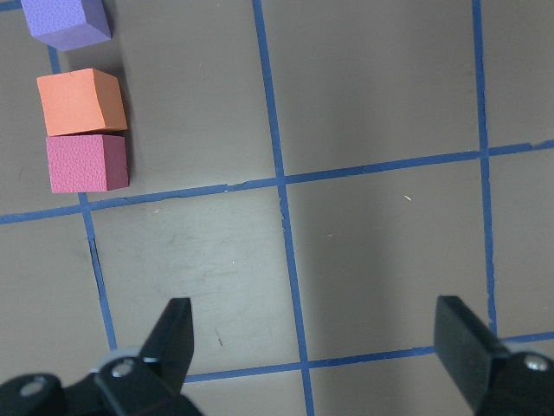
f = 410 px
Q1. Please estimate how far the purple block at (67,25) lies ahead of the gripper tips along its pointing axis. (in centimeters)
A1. 27.6 centimetres.

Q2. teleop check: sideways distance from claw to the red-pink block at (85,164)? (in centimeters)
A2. 22.6 centimetres left.

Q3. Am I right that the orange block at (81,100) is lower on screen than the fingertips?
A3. No.

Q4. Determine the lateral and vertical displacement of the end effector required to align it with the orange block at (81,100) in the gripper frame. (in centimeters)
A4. 22.5 centimetres left, 9.3 centimetres up.

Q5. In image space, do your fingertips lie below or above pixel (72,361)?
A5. Above.

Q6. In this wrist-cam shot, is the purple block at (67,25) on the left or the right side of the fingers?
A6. Left.

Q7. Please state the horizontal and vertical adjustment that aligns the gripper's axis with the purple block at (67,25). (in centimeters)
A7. 23.3 centimetres left, 16.5 centimetres up.

